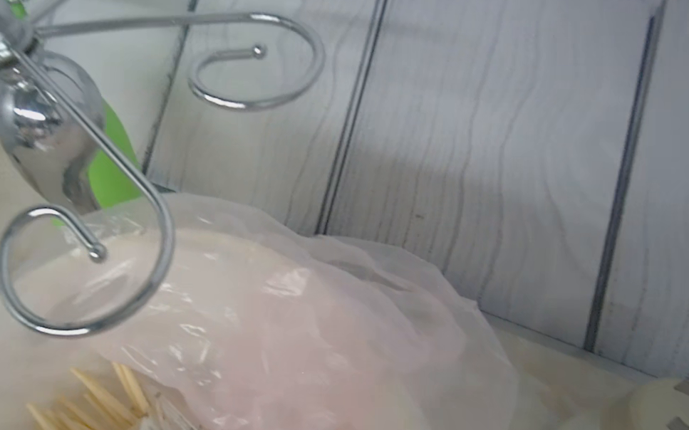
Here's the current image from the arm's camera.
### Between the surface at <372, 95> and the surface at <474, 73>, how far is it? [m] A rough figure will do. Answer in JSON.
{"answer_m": 0.06}

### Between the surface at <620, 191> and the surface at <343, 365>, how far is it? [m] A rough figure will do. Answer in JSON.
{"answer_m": 0.23}

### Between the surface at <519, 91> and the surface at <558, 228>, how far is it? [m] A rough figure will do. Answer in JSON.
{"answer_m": 0.10}

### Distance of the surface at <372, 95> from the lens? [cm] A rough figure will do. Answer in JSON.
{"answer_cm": 35}

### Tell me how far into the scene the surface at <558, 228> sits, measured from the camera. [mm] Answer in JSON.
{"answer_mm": 364}

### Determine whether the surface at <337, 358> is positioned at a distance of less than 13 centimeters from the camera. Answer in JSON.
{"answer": false}

